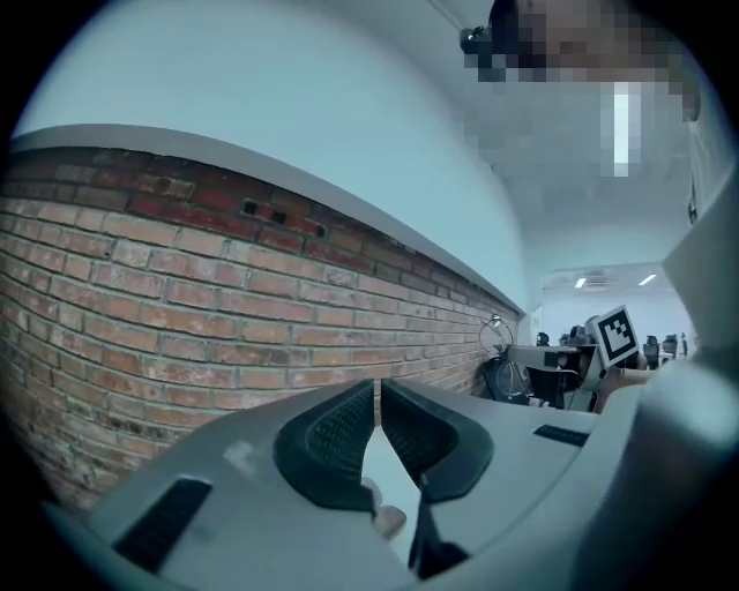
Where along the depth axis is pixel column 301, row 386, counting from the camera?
approximately 16.4 in

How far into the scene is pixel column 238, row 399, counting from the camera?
approximately 12.5 in

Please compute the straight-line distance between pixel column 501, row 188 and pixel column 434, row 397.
approximately 94.5 in

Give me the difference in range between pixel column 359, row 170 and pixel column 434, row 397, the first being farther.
approximately 12.0 in

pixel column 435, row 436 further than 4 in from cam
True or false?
false

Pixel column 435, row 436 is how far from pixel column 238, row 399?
approximately 18.6 in

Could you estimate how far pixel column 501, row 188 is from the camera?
approximately 60.1 in

